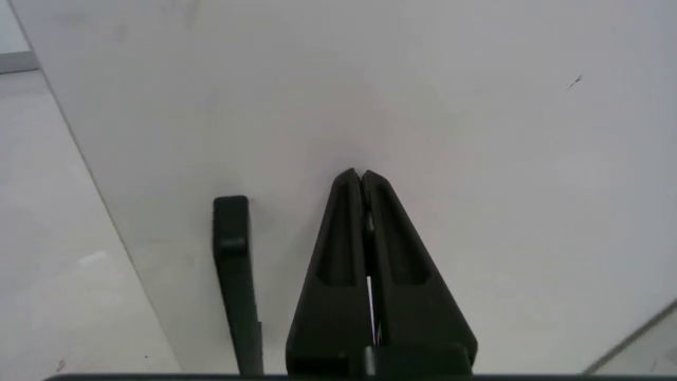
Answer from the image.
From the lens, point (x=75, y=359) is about 68 centimetres away.
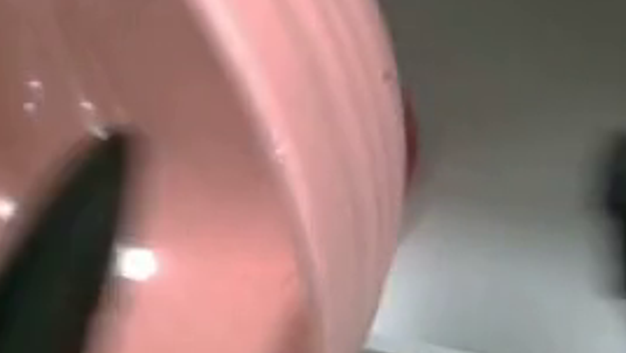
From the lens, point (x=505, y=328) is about 33 centimetres away.
